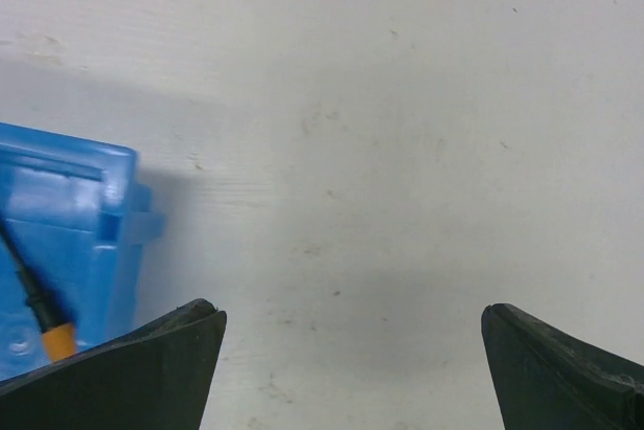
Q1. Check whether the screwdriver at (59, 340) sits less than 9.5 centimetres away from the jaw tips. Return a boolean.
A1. False

